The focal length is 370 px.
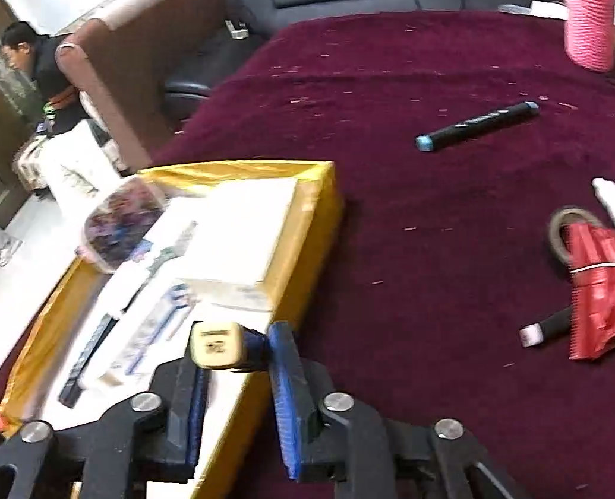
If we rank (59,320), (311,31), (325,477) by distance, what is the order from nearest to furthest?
1. (325,477)
2. (59,320)
3. (311,31)

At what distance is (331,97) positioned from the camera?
43.1 cm

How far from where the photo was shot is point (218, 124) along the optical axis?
461 millimetres

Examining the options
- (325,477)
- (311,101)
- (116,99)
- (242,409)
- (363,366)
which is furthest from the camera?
(116,99)

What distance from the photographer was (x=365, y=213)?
1.001 feet

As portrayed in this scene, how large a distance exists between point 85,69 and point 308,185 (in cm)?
120.9

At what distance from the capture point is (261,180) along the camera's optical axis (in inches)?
11.63

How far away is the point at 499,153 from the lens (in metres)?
0.301

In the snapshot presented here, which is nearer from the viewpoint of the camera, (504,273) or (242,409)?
(242,409)

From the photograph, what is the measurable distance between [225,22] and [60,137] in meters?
0.983

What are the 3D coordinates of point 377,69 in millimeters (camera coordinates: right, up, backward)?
(103, 239, -446)

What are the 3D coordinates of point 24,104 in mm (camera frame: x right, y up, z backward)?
(-2313, 1235, -2199)

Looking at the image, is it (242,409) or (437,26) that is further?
(437,26)

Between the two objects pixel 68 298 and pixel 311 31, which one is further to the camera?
pixel 311 31

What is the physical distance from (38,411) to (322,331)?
27.7 cm

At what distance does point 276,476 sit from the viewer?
19.6cm

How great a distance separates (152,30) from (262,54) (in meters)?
0.942

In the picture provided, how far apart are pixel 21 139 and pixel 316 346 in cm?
323.7

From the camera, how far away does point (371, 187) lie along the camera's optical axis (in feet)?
1.053

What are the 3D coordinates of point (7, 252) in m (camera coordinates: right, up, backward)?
(-2.085, -0.040, -1.939)

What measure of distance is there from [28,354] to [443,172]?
0.412m

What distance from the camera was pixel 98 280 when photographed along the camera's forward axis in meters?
0.329

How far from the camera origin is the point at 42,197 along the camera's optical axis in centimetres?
226.8
